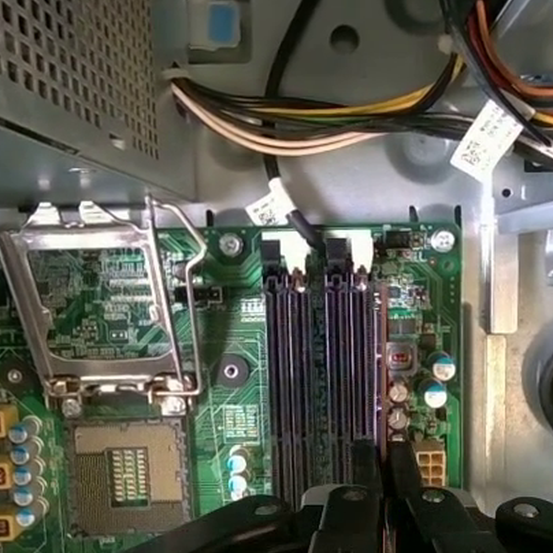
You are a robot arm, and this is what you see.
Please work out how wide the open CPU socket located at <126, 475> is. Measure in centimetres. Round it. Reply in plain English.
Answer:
Edge to edge, the open CPU socket located at <126, 475> spans 4 centimetres.
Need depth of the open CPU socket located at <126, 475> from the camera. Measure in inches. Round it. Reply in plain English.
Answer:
The depth of the open CPU socket located at <126, 475> is 7 inches.
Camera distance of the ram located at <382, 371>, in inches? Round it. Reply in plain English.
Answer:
The ram located at <382, 371> sits 7 inches from the camera.
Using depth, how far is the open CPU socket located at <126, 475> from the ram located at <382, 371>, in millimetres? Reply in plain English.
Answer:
The direct distance between the open CPU socket located at <126, 475> and the ram located at <382, 371> works out to 98 millimetres.
